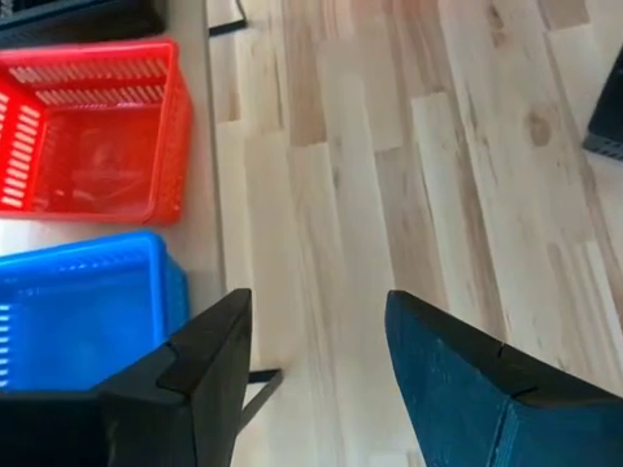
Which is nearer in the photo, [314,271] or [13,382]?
[13,382]

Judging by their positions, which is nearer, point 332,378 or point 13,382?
point 13,382

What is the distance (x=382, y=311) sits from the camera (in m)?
0.396

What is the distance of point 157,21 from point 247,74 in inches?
6.83

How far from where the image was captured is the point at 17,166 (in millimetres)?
294

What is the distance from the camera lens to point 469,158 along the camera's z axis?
1.352 ft

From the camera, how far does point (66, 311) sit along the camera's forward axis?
11.10 inches

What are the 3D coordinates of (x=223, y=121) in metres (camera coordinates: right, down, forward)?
(-0.098, -0.125, 0.463)

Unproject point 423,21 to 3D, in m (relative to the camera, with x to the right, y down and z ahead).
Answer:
(0.118, -0.224, 0.450)

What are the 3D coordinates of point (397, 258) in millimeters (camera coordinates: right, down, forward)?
(81, 24, 403)

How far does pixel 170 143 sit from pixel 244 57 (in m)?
0.270

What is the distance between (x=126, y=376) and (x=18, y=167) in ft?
1.008

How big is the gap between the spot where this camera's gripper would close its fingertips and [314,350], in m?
0.302

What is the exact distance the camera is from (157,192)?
0.232 m

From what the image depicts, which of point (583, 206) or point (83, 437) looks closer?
point (83, 437)

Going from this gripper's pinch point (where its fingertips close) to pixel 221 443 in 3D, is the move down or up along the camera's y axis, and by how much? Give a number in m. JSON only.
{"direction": "down", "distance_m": 0.018}

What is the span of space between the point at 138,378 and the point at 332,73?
17.38 inches

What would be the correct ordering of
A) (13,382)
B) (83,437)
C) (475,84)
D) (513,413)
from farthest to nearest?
(475,84) → (13,382) → (513,413) → (83,437)

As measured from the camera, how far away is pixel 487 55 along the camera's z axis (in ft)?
1.414

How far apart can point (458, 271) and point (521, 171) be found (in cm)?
11.1

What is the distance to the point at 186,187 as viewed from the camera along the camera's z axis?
288 mm

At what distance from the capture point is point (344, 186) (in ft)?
1.397

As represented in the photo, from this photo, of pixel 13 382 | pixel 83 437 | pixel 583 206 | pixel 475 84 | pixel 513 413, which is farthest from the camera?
pixel 475 84

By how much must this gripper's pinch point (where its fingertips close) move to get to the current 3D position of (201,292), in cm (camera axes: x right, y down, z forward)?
(-7.6, 1.8, 16.1)

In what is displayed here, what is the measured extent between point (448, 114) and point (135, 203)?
0.307 metres

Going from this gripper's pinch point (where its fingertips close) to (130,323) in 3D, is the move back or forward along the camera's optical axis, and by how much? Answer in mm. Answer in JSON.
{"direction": "forward", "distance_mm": 167}

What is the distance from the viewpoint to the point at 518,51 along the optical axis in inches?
16.81
